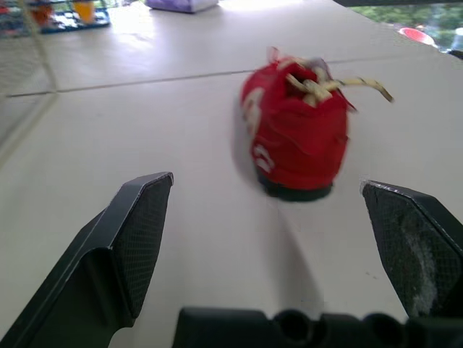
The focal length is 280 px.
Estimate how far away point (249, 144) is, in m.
0.197
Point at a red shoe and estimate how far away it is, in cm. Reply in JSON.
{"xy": [293, 103], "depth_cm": 14.0}
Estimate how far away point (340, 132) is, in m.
0.145
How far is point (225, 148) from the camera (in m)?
0.194
